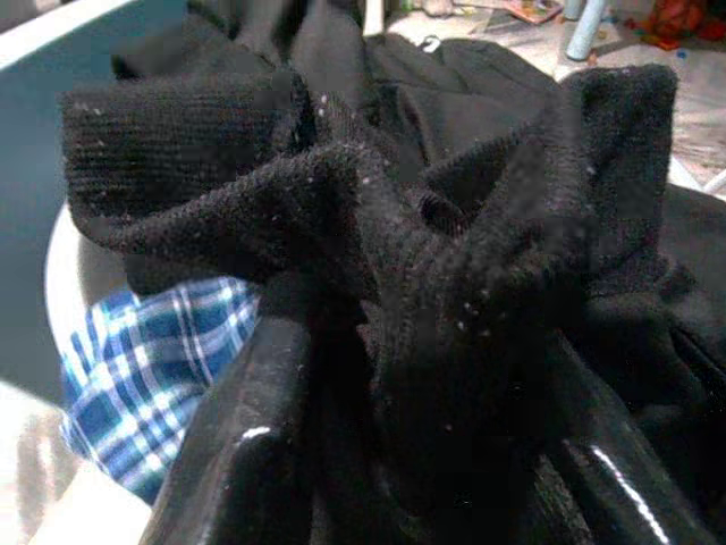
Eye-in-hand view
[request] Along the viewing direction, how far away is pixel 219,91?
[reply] Roughly 2.9 inches.
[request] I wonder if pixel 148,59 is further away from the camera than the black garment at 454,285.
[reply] Yes.
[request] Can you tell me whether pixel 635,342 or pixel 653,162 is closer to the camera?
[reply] Pixel 653,162.
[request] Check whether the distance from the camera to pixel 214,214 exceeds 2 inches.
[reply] Yes.
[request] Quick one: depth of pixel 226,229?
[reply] Roughly 2.8 inches.
